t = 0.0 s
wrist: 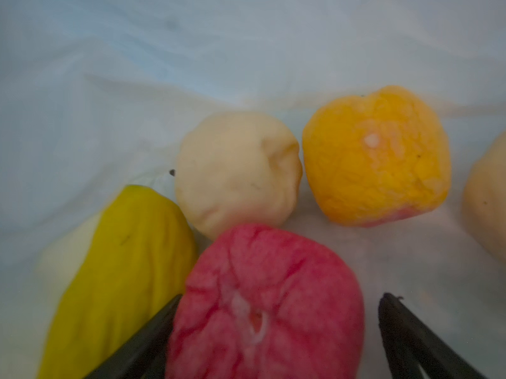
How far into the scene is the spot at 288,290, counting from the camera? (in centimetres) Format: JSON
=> {"answer_cm": 6.9}
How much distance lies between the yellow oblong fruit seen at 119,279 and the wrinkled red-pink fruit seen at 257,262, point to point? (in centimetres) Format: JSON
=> {"answer_cm": 6.5}
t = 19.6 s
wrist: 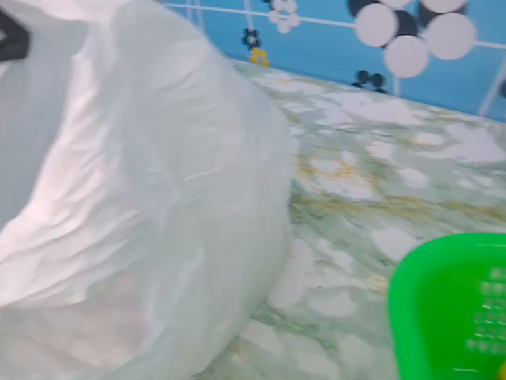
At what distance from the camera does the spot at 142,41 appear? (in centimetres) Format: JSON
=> {"answer_cm": 23.0}
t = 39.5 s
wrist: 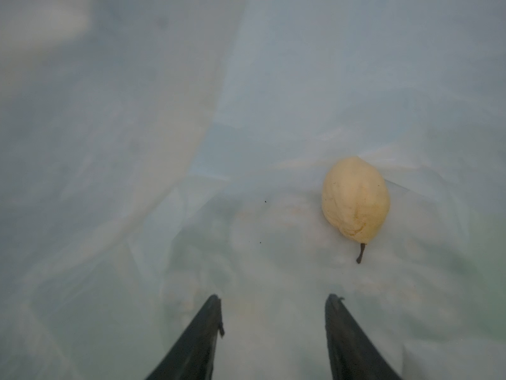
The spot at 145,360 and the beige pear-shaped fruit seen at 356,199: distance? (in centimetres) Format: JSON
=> {"answer_cm": 24.5}
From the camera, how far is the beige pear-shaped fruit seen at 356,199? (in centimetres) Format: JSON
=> {"answer_cm": 20.8}
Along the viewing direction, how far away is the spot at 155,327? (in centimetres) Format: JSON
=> {"answer_cm": 22.4}
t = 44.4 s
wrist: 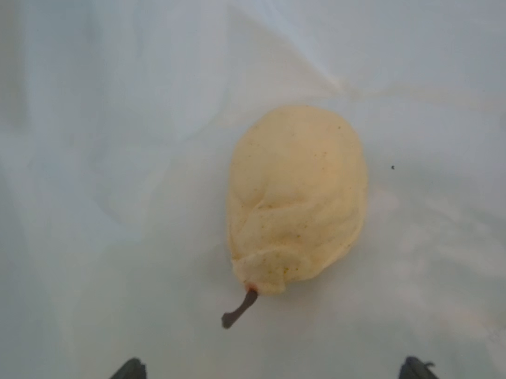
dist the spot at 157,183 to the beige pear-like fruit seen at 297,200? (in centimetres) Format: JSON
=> {"answer_cm": 11.7}
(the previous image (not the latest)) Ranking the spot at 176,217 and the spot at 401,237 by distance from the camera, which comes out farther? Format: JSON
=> {"answer": "spot at 176,217"}
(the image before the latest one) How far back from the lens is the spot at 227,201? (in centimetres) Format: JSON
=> {"answer_cm": 30.7}
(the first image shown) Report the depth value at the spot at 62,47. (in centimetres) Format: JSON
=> {"answer_cm": 29.5}
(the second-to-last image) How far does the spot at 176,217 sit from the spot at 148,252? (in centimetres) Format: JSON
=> {"answer_cm": 5.2}
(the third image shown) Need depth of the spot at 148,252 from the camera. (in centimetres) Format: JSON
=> {"answer_cm": 28.3}
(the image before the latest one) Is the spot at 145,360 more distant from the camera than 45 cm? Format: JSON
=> {"answer": false}
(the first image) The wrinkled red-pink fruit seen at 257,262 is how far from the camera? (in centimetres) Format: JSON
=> {"answer_cm": 7.7}
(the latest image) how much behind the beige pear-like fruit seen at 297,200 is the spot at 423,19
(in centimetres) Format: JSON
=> {"answer_cm": 13.2}
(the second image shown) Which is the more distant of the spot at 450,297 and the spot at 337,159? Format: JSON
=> {"answer": "spot at 337,159"}
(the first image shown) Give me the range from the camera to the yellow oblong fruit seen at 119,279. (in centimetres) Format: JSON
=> {"answer_cm": 10.2}
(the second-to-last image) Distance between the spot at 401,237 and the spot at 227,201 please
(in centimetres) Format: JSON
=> {"answer_cm": 21.8}
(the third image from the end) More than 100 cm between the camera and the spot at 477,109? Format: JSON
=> {"answer": false}
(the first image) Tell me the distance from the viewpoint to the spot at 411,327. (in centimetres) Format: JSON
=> {"answer_cm": 6.7}
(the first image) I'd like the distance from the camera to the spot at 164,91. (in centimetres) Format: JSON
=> {"answer_cm": 26.9}
